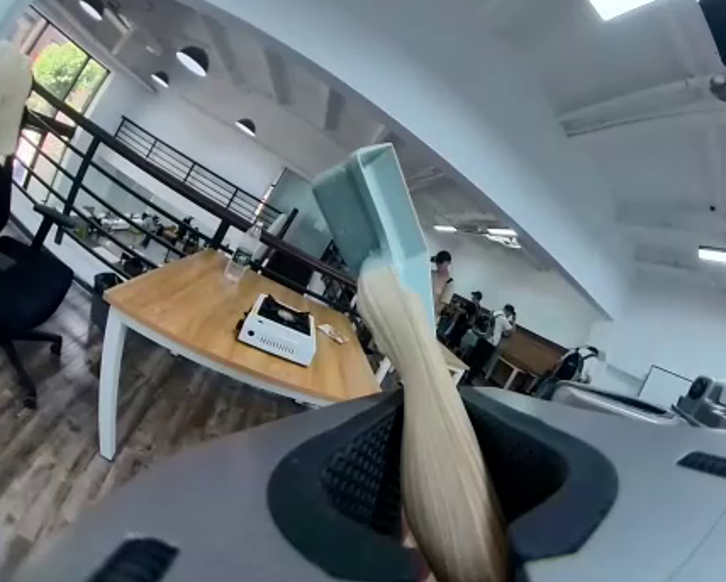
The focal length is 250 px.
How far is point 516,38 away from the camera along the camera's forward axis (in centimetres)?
135.9

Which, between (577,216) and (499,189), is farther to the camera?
(577,216)

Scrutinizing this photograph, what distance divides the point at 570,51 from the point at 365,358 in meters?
2.89

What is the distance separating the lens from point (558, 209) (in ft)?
6.69

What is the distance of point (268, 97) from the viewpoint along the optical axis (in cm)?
547.5

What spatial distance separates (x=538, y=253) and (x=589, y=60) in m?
1.96

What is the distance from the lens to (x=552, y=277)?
13.325ft

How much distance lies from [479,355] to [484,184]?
3.30 metres

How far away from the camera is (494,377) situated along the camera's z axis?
4396mm

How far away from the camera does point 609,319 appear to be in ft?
8.80

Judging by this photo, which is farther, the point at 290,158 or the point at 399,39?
the point at 290,158

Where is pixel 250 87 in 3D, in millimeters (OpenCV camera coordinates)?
(-3070, -4839, 5219)

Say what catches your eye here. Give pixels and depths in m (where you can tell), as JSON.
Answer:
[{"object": "handle", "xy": [436, 477]}, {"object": "pan", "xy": [387, 212]}, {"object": "stove", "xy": [280, 331], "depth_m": 0.904}]

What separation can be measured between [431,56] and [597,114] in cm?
172.2

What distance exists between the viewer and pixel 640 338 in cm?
226.6

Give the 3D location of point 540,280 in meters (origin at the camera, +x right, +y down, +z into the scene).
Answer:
(3.481, -0.144, 4.278)

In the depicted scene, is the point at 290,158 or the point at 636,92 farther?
the point at 290,158

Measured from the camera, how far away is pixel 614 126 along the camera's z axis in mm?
1334
